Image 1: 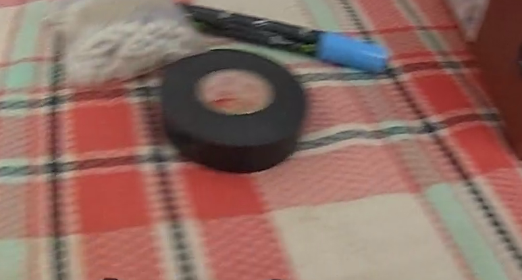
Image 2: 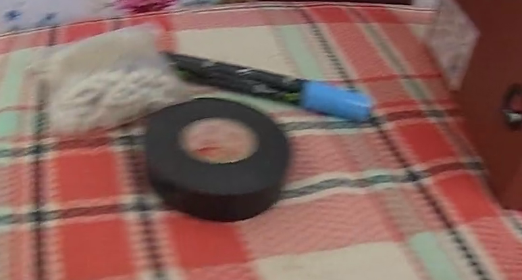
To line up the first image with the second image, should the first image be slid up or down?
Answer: down
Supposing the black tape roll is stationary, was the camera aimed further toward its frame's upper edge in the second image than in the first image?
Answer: yes
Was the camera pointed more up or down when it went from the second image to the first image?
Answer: down
